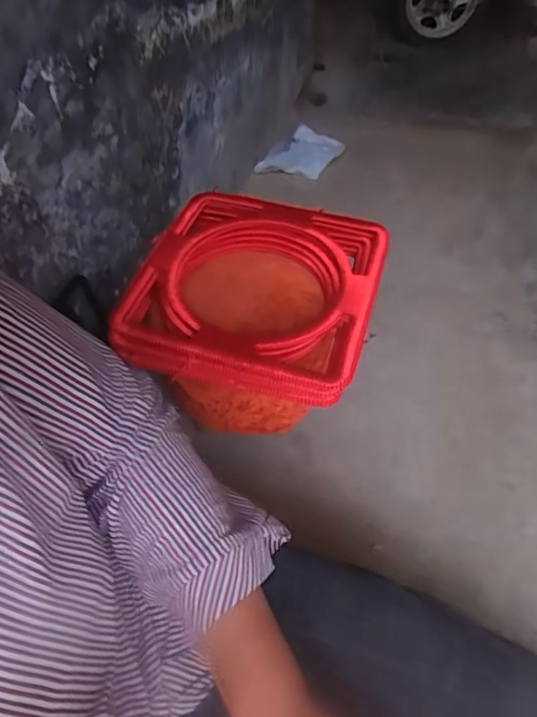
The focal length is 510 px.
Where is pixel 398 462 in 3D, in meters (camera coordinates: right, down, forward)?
(0.233, 0.186, 0.906)

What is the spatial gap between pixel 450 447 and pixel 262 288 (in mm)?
443

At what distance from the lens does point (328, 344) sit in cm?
82.3

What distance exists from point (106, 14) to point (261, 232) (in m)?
0.38

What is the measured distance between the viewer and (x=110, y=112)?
0.78 m

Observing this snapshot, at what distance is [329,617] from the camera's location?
38.2cm

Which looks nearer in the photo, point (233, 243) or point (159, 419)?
point (159, 419)

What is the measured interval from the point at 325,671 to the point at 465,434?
0.65 metres

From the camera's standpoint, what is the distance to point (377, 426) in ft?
3.11

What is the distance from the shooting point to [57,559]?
0.36m

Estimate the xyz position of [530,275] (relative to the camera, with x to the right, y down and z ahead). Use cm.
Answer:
(60.8, -19.3, 117.9)

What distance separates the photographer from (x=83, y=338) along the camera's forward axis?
0.35 metres

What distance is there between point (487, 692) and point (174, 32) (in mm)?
1068

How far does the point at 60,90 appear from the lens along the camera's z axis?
2.192 ft

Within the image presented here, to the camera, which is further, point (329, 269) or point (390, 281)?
point (390, 281)

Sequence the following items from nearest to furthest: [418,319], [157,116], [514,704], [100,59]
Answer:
1. [514,704]
2. [100,59]
3. [157,116]
4. [418,319]

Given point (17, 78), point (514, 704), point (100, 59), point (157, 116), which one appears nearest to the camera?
point (514, 704)

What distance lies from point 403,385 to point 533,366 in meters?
0.27

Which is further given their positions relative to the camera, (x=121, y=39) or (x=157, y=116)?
(x=157, y=116)

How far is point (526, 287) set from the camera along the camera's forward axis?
1187 millimetres

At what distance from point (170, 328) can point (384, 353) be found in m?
0.50

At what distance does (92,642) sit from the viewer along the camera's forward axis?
1.151 ft

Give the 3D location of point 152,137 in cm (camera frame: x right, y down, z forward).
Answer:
(-21.0, -39.8, 91.6)
